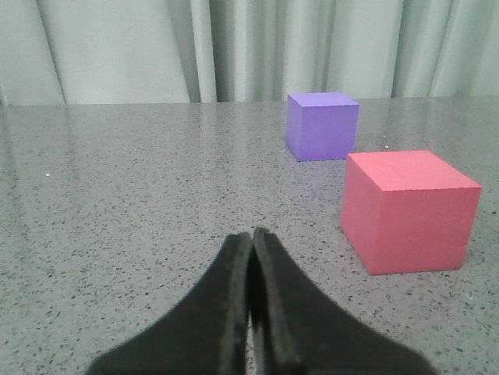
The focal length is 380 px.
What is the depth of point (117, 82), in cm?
61.8
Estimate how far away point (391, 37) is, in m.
0.638
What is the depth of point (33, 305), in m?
0.215
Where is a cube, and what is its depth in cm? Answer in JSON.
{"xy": [409, 207], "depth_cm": 22.2}
